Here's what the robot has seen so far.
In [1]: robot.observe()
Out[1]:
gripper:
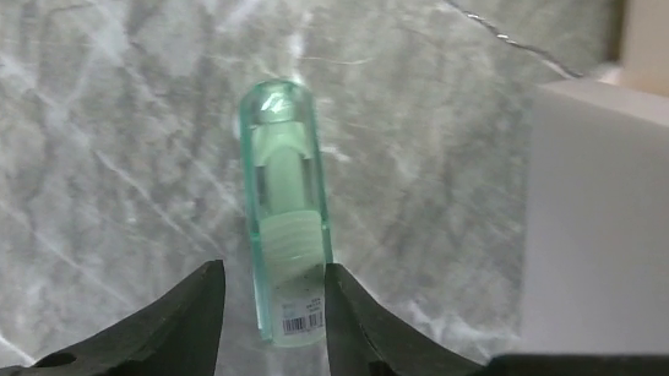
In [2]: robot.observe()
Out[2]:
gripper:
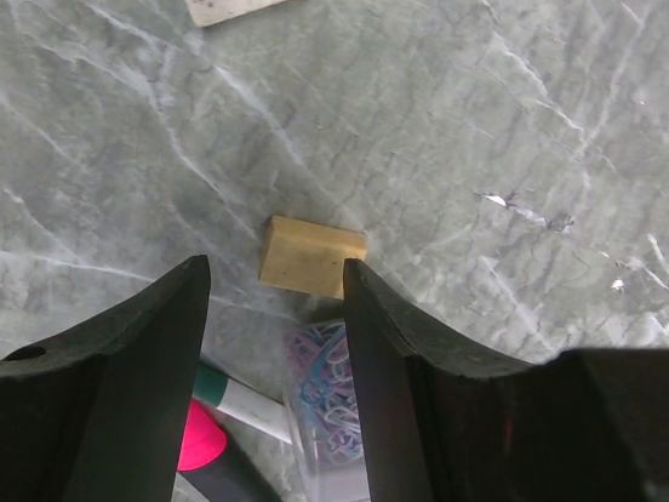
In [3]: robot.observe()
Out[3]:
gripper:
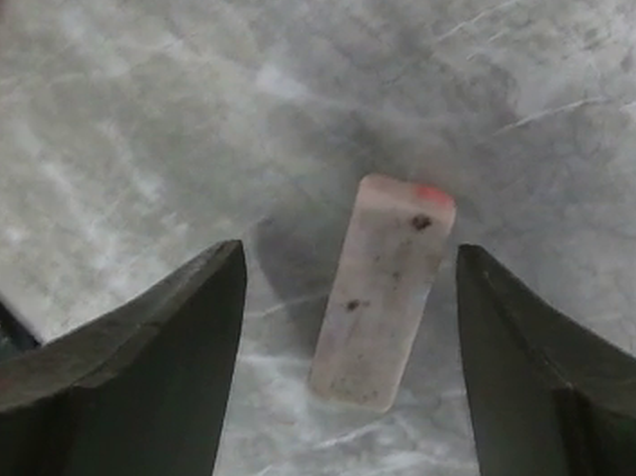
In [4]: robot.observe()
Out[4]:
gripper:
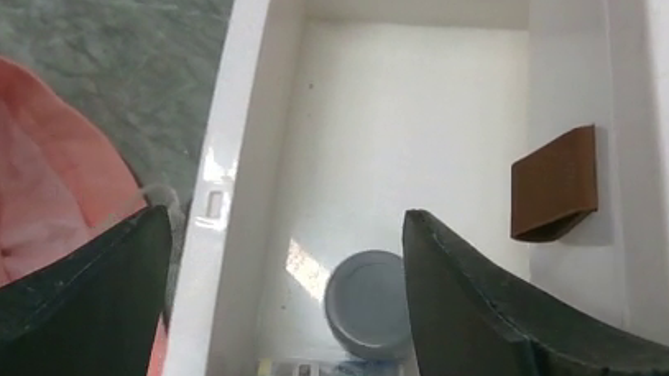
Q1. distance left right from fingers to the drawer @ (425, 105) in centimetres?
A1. It's 5.9 centimetres to the right.

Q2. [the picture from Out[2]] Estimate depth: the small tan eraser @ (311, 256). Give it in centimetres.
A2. I'd estimate 15.8 centimetres.

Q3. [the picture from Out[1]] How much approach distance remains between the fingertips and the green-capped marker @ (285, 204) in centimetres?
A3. 1.0 centimetres forward.

